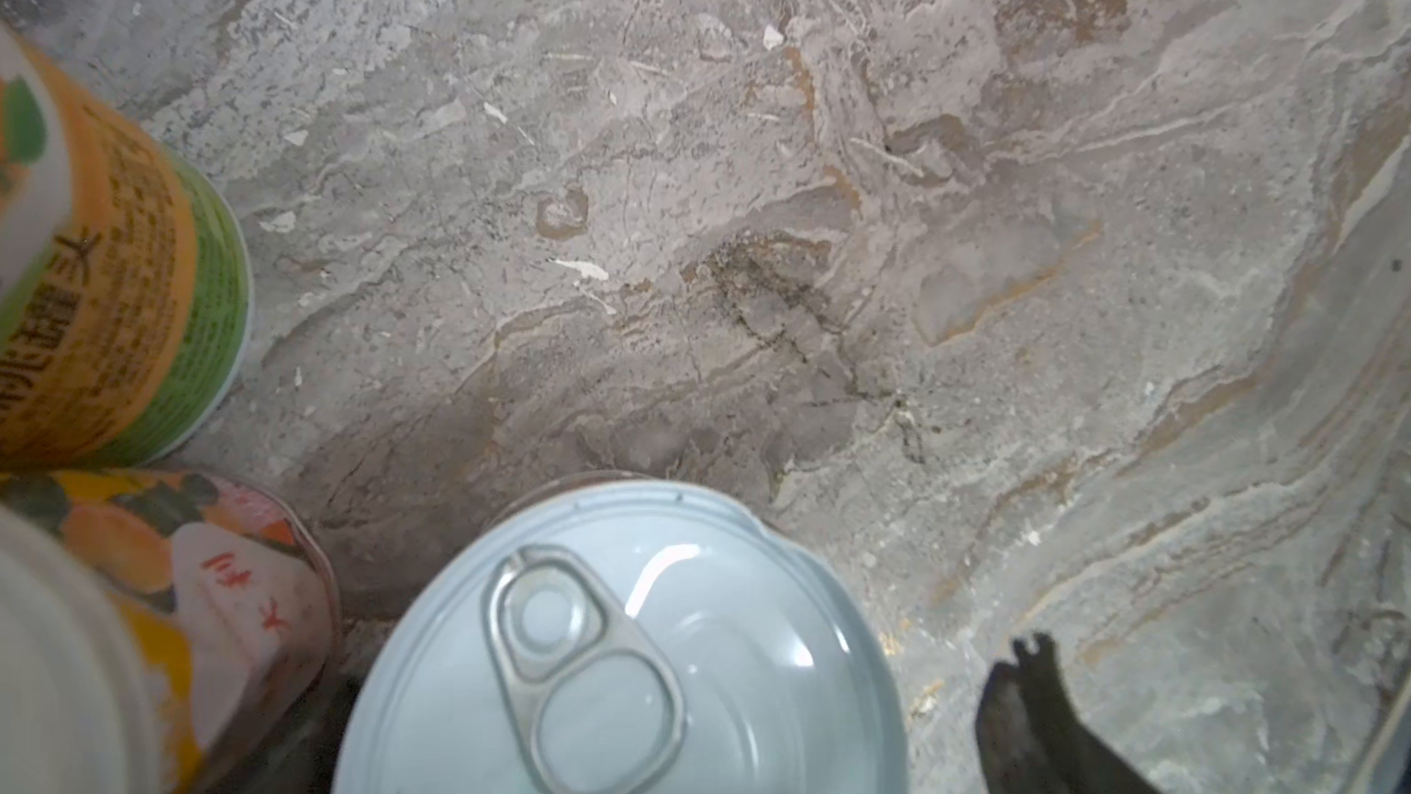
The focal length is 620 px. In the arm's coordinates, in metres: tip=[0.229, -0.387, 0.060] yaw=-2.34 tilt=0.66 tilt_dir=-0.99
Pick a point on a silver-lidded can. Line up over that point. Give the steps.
Silver-lidded can: at (629, 710)
Spot straight below the gripper: (664, 707)
Error right in the picture ≈ -0.007 m
Error up in the picture ≈ 0.004 m
Picture right, in the arm's axes = (cos(yaw), sin(yaw)) = (cos(-2.34), sin(-2.34)) = (-0.696, -0.718)
Picture up, in the arm's axes = (-sin(yaw), cos(yaw)) = (0.718, -0.696)
Move = error right * picture right + error up * picture up = -0.007 * (-0.696, -0.718) + 0.004 * (0.718, -0.696) = (0.008, 0.002) m
Target = tip + move = (0.229, -0.387) + (0.008, 0.002) = (0.237, -0.385) m
Length of the move = sqrt(0.008^2 + 0.002^2) = 0.008 m
Lined up before the move (within 0.02 m)? 0.008 < 0.02, so yes
